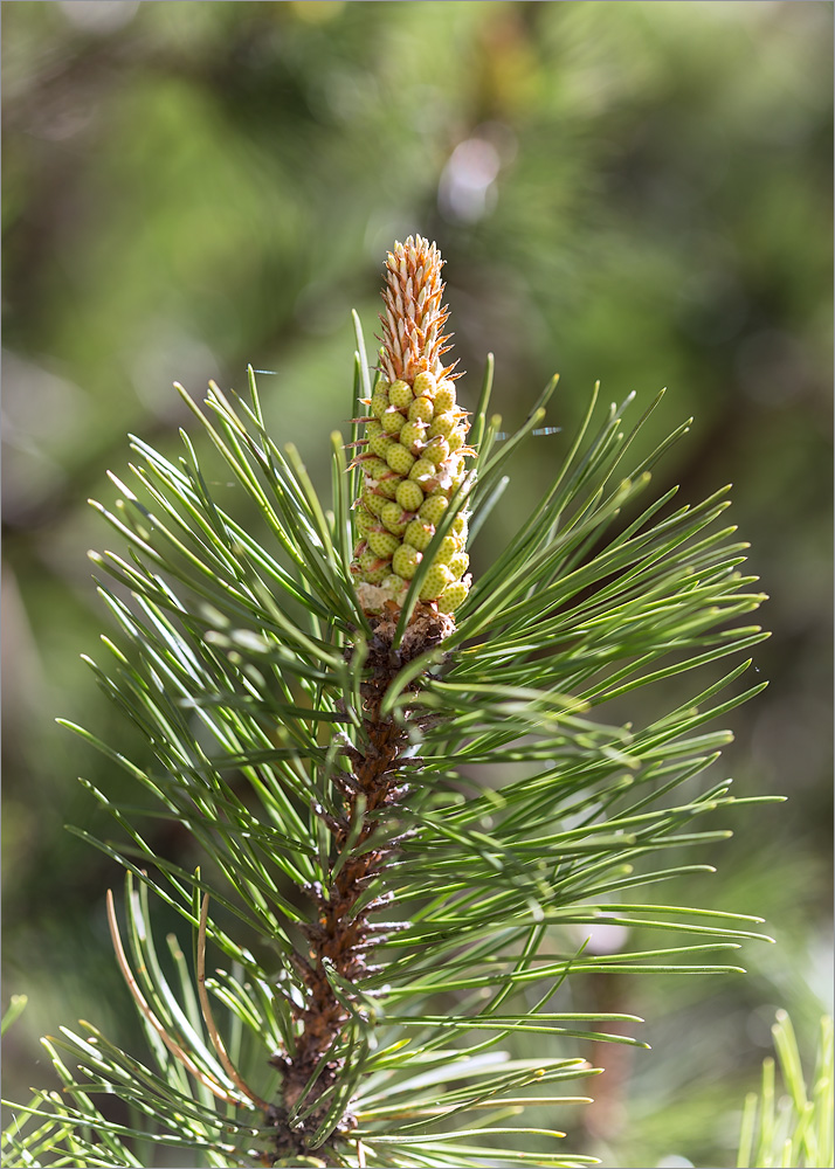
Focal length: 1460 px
(1) Judging by the image, how wide do you think the yellow-green pollen cone is in centimetres?
Solution: 1.4
(2) How long does the yellow-green pollen cone measure from end to end in centimetres?
Solution: 5.0
(3) What's the camera's distance to the yellow-green pollen cone in centimetres?
Solution: 19.4
